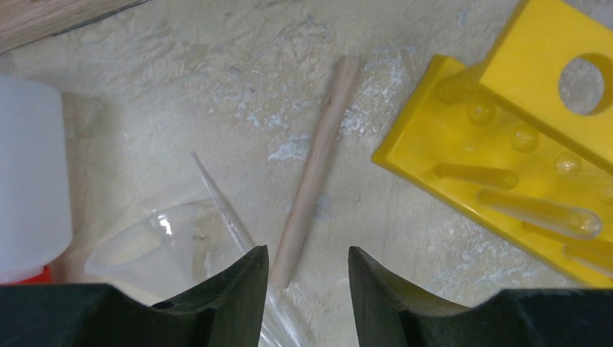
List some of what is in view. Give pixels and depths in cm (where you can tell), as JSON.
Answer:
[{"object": "yellow holed rack", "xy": [520, 144], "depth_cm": 18.7}, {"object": "squeeze bottle", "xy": [29, 174], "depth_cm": 17.5}, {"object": "slim wooden stick", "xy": [319, 170], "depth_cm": 20.5}, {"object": "thin clear tube", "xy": [225, 210]}]

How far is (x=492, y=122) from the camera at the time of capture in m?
0.19

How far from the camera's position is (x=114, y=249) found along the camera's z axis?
21.3 cm

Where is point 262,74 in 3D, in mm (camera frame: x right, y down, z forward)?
(-32, -67, 202)

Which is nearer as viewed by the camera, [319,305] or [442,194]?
[442,194]

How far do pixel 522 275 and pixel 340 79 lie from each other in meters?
0.18

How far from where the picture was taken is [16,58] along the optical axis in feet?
0.67

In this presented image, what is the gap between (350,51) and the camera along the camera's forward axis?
0.20 metres

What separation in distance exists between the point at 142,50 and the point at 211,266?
14.9 centimetres

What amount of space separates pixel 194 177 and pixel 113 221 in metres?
0.07

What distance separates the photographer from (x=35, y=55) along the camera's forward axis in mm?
204

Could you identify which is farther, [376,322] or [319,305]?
[319,305]

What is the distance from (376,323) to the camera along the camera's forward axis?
0.08 metres

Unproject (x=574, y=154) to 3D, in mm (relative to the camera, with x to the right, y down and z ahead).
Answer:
(156, -14, 184)

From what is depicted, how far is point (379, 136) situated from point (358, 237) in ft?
0.22

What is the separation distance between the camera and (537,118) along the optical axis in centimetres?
11.4

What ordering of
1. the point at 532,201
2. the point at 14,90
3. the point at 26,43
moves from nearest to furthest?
the point at 532,201 < the point at 14,90 < the point at 26,43

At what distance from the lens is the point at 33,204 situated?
0.577ft
